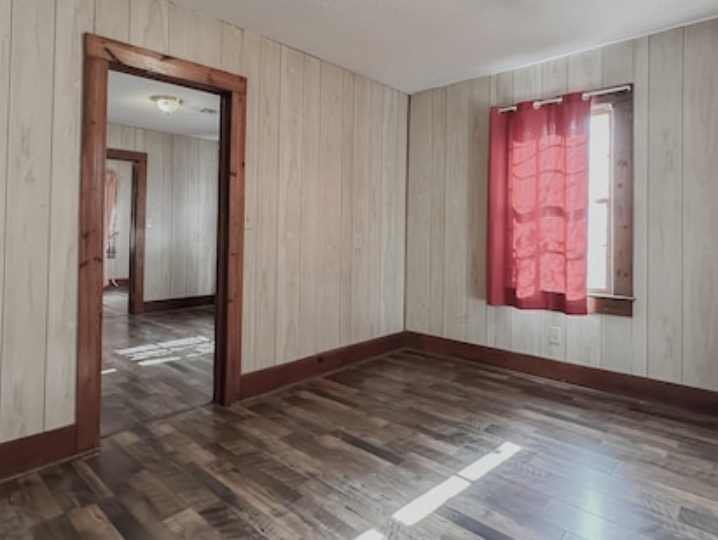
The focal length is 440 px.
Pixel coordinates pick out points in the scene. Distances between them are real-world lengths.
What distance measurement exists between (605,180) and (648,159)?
278 millimetres

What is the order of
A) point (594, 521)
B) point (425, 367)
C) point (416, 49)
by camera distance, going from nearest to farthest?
1. point (594, 521)
2. point (416, 49)
3. point (425, 367)

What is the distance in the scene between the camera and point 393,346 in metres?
4.22

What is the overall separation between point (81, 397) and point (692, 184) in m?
3.71

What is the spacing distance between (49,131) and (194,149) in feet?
14.5

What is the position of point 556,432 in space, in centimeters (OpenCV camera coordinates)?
(107, 88, 266)

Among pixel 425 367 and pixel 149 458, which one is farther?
pixel 425 367

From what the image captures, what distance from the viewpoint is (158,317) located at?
550cm

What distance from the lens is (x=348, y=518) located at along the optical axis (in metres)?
1.80

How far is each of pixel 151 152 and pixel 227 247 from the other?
379cm

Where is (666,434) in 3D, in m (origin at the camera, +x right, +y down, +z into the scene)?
(1.67, 0.88, 2.70)

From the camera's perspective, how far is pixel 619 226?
319cm

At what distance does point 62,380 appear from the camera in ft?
6.74

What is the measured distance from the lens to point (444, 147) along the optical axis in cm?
397

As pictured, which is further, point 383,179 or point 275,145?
point 383,179

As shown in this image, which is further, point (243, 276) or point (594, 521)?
point (243, 276)

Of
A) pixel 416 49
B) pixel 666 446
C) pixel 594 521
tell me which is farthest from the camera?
pixel 416 49

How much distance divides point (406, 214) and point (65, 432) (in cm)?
317

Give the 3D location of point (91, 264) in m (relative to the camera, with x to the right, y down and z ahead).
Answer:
(-1.36, -0.03, 2.11)

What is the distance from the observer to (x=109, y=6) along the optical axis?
204cm

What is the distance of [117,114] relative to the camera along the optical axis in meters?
4.78

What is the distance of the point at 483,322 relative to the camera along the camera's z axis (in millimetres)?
3880

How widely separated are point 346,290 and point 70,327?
2.08 m
